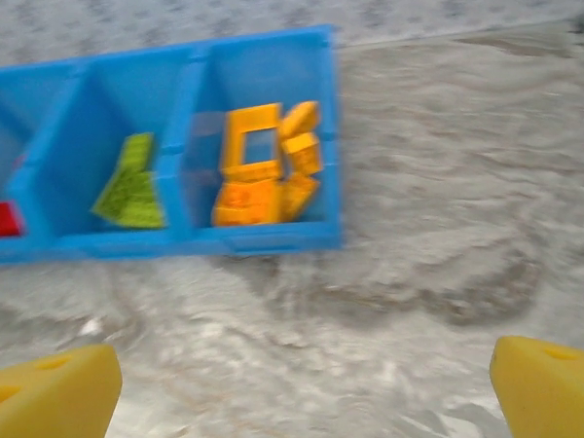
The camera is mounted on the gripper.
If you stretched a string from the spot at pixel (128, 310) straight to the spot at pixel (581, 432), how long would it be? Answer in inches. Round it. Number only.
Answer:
16
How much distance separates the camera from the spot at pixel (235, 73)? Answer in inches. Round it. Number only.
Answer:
18
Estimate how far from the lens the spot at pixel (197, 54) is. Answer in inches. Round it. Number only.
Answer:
17
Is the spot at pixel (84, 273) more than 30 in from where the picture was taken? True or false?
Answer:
false
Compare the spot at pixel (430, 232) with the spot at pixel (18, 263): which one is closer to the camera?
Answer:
spot at pixel (430, 232)
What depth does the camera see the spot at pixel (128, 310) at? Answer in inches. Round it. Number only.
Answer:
16
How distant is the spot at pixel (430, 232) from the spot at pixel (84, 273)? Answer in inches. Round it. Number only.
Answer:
15
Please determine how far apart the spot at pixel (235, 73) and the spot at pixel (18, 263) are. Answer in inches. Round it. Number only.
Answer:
14
